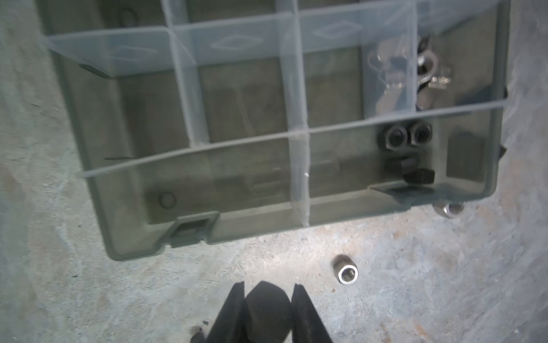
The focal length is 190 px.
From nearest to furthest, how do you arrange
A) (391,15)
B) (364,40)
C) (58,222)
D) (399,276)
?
(391,15), (364,40), (58,222), (399,276)

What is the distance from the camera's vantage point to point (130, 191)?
168 millimetres

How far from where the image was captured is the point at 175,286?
0.197 metres

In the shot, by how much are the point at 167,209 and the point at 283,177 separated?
113 mm

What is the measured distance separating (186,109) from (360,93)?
15.3cm

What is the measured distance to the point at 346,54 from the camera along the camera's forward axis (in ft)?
0.560

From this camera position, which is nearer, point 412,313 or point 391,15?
point 391,15

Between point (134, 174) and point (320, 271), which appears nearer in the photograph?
point (134, 174)

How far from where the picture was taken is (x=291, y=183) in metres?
0.185

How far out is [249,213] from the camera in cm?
18.6

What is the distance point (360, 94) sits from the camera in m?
0.177

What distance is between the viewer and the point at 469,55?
151mm

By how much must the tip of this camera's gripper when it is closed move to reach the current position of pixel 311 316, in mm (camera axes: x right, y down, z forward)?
(18, -6, -25)

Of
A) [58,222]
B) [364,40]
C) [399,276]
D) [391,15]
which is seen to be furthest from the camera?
[399,276]

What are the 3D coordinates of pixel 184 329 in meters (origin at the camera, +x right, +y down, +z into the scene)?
(-0.086, 0.147, 0.205)

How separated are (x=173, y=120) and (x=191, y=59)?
51mm

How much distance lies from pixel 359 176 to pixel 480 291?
0.672ft

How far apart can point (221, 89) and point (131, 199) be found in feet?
0.389

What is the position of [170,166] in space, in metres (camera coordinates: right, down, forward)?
(-0.086, -0.013, 0.175)

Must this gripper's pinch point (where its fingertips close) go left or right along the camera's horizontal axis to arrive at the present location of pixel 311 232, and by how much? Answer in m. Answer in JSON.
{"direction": "right", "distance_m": 0.049}

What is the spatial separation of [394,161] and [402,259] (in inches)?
4.23

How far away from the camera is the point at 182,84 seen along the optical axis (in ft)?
0.376

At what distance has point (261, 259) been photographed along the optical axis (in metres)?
0.199

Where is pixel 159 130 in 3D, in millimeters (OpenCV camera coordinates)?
(-93, -43, 170)

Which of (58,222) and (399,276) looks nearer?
(58,222)

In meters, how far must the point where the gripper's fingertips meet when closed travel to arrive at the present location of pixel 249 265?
0.110

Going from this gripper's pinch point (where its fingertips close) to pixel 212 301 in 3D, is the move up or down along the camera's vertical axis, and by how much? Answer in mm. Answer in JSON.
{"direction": "down", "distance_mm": 66}
